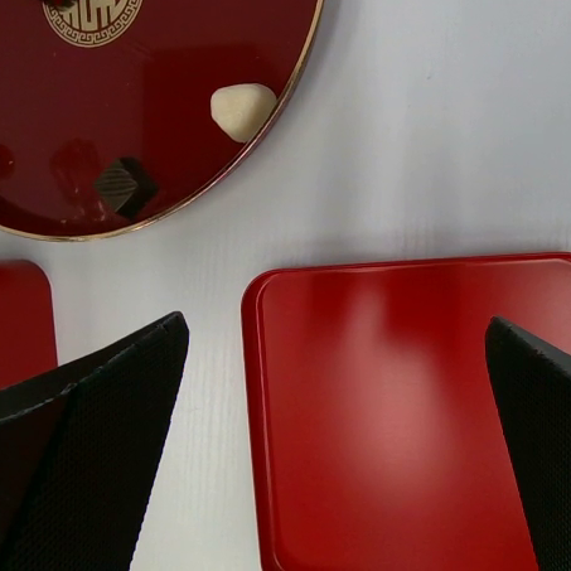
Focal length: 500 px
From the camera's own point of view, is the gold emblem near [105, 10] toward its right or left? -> Left
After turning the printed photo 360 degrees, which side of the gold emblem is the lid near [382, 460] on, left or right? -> Right
